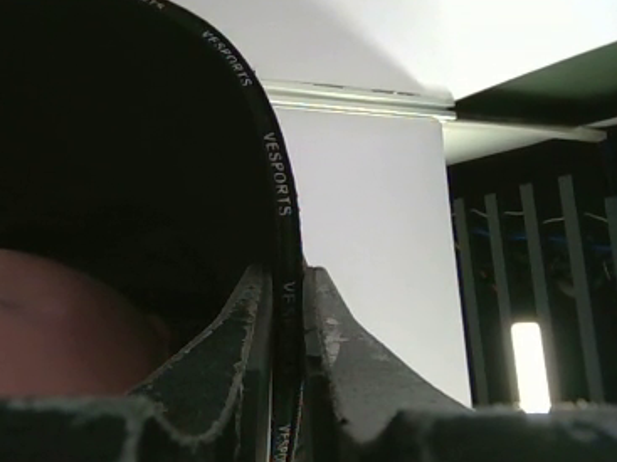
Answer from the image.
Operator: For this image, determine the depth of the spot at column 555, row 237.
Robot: 2020 millimeters
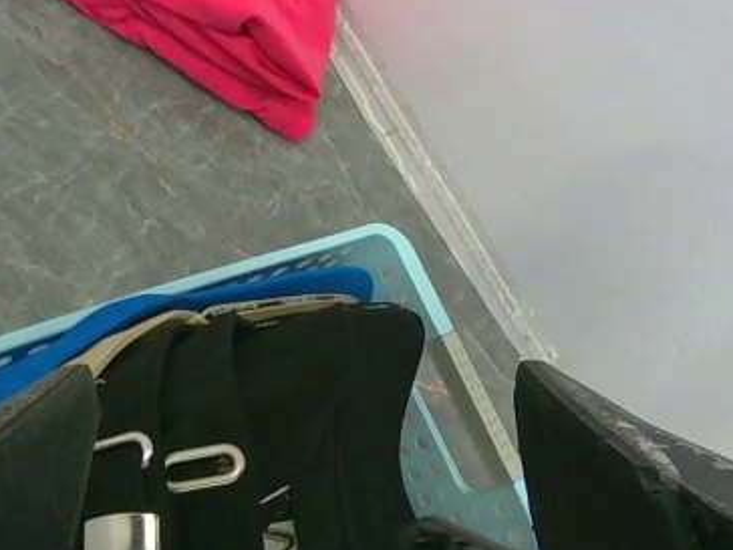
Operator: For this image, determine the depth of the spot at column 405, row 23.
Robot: 530 millimeters
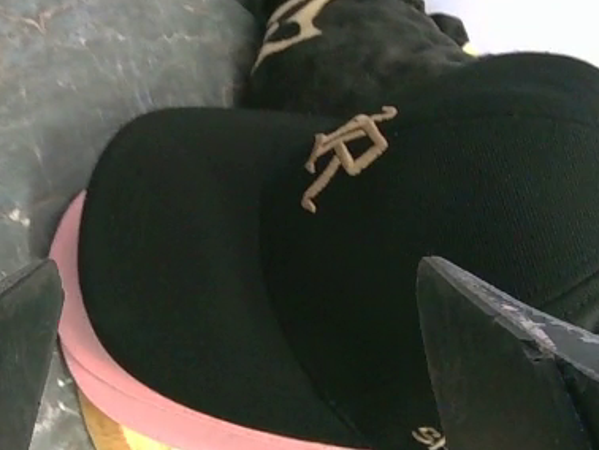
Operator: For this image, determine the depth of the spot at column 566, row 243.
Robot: 191 millimeters
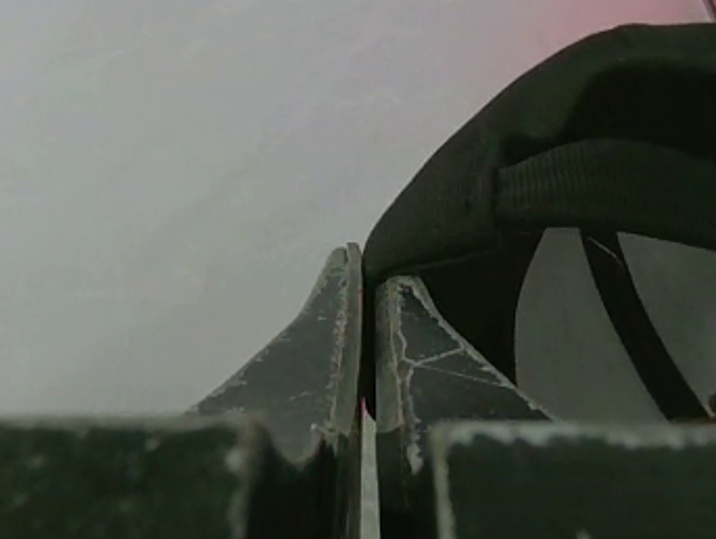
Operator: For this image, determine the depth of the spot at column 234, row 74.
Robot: 608 millimeters
